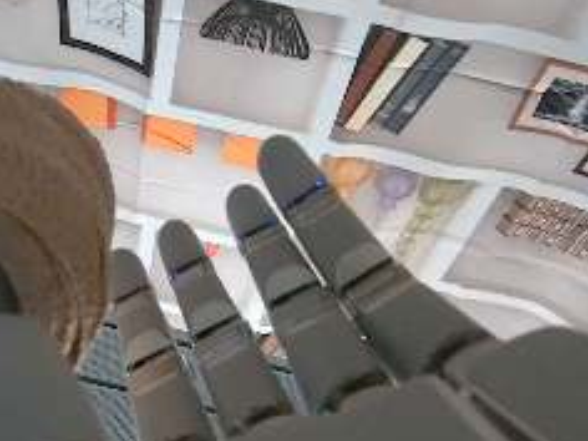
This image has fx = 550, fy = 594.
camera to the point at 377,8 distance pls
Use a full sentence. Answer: Relative to the camera, the point at 377,8 sits at a depth of 0.581 meters.
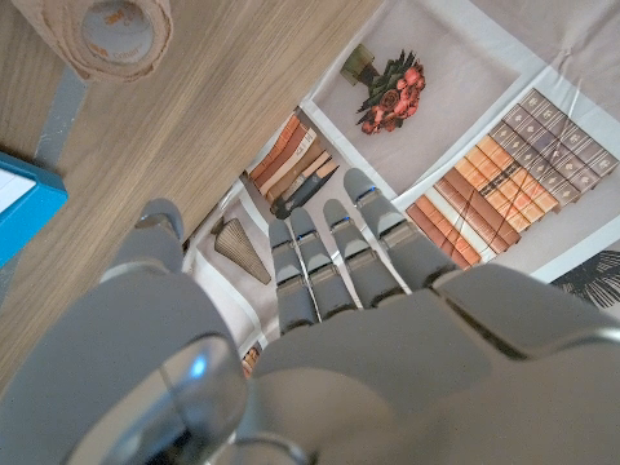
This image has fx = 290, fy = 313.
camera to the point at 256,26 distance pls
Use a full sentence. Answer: Relative to the camera, the point at 256,26 sits at a depth of 0.282 meters.
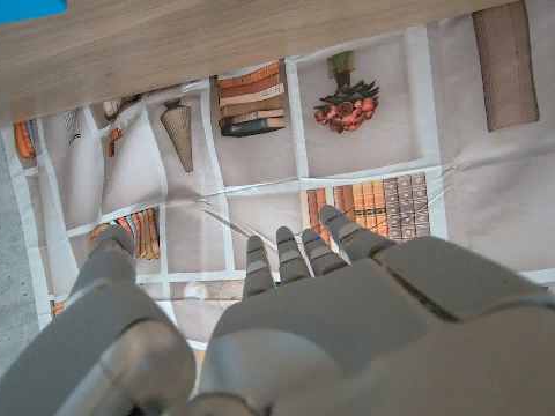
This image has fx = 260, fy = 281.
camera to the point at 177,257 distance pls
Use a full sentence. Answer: Relative to the camera, the point at 177,257 sits at a depth of 0.527 meters.
